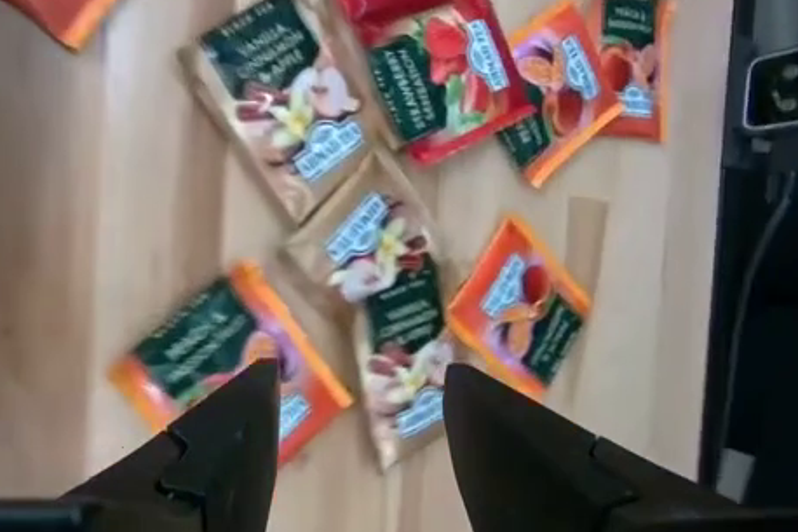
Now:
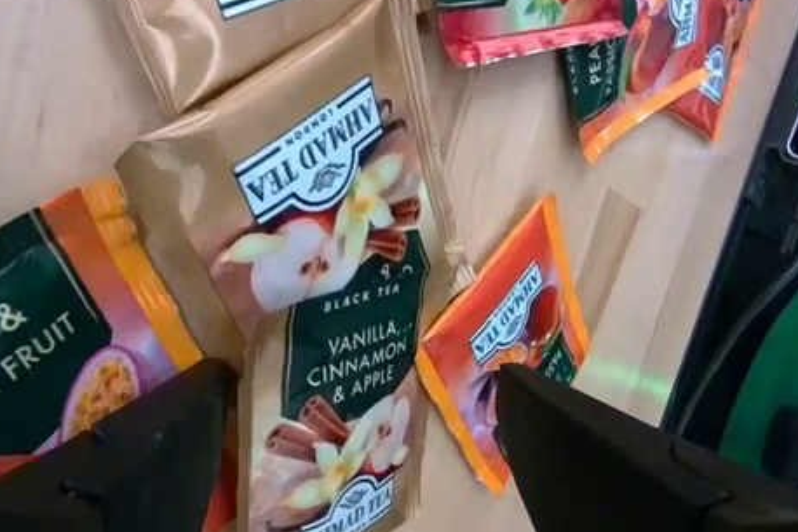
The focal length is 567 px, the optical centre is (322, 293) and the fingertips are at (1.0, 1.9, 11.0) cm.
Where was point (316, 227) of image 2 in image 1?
[366, 262]
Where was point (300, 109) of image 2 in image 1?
[344, 213]
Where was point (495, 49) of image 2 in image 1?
[447, 149]
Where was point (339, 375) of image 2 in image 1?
[398, 330]
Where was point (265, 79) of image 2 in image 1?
[328, 206]
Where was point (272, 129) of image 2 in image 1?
[335, 225]
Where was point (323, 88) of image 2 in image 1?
[353, 201]
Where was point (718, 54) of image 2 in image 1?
[633, 88]
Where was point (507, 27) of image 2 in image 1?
[451, 136]
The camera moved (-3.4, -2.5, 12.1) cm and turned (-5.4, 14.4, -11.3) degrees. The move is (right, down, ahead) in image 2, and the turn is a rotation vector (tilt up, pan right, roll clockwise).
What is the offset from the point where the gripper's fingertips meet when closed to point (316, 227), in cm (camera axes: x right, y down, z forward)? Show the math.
Match in image 1: (366, 262)
Lens distortion: small
Corrected for the turn = (366, 262) rotated by (5.4, -14.4, 11.3) degrees = (234, 203)
Shift in x = 234 - 316 = -82 px
Pixels from centre = 234 - 322 = -88 px
Depth = (focal length * move right - pixels from centre * move ahead) / shift = (567 * (-3.4) - (-88) * 12.1) / (-82) = (-1927.8 - (-1064.8)) / (-82) = -863 / (-82) = 10.5 cm
Right of the camera = (x - centre x) * depth / focal length = (316 - 322) * 10.5 / 567 = -0.1 cm
Down from the camera = (y - centre y) * depth / focal length = (227 - 293) * 10.5 / 567 = -1.2 cm
Offset = (right, down, depth) - fingertips = (-0.1, -1.2, 10.5) - (1.0, 1.9, 11.0) = (-1.1, -3.1, -0.5) cm
Between the fingers? no
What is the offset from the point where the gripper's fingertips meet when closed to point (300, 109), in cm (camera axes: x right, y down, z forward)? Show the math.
Match in image 1: (344, 213)
Lens distortion: small
Corrected for the turn = (344, 213) rotated by (5.4, -14.4, 11.3) degrees = (221, 147)
Shift in x = 221 - 300 = -79 px
Pixels from centre = 221 - 322 = -101 px
Depth = (focal length * move right - pixels from centre * move ahead) / shift = (567 * (-3.4) - (-101) * 12.1) / (-79) = (-1927.8 - (-1222.1)) / (-79) = -705.7 / (-79) = 8.9 cm
Right of the camera = (x - centre x) * depth / focal length = (300 - 322) * 8.9 / 567 = -0.3 cm
Down from the camera = (y - centre y) * depth / focal length = (109 - 293) * 8.9 / 567 = -2.9 cm
Offset = (right, down, depth) - fingertips = (-0.3, -2.9, 8.9) - (1.0, 1.9, 11.0) = (-1.3, -4.8, -2.1) cm
Between the fingers? no
